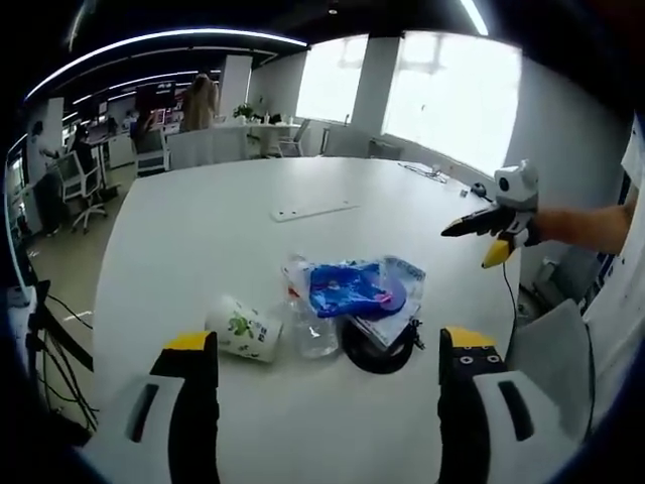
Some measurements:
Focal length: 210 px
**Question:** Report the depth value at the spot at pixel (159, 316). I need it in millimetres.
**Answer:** about 230 mm

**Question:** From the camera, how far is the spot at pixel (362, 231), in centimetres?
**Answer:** about 54.3 cm

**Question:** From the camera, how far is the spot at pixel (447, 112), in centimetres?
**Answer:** about 192.6 cm

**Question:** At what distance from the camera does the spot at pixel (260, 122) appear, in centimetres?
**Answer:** about 298.5 cm

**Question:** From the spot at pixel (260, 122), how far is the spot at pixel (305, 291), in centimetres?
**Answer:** about 356.6 cm

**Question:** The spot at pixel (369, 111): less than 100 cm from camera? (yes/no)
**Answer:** no

